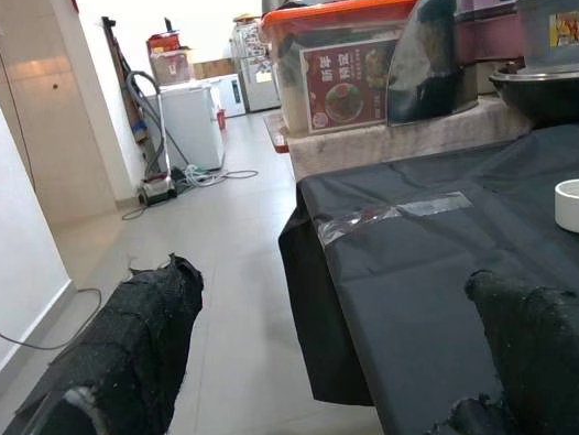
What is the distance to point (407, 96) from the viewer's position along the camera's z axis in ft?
3.326

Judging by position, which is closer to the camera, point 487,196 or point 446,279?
point 446,279

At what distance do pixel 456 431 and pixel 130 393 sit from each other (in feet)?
0.196

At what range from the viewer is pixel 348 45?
999 mm

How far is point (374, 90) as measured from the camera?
1.035 metres

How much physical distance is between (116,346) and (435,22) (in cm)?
111.1

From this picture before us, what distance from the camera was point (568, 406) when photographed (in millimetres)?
68

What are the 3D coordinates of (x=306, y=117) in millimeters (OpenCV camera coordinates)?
(41, -238, 1067)

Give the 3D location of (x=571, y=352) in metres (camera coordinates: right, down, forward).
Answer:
(0.044, 0.021, 0.068)

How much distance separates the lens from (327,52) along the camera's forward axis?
1.002 metres

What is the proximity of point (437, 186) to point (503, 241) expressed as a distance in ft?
0.604

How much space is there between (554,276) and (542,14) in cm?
70.1

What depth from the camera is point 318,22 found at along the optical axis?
990 mm

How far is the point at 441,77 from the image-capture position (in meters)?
1.040

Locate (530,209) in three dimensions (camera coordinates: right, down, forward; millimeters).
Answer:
(256, -8, 464)

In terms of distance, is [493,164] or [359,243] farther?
[493,164]

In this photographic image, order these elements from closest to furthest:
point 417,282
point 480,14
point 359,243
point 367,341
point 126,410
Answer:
1. point 126,410
2. point 367,341
3. point 417,282
4. point 359,243
5. point 480,14

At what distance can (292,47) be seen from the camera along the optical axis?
101.0 cm

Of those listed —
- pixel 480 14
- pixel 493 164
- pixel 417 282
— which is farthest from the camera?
pixel 480 14

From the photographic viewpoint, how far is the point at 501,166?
2.013 feet

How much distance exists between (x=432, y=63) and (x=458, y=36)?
0.361 ft

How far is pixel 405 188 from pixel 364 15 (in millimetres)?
569

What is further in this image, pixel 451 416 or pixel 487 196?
pixel 487 196
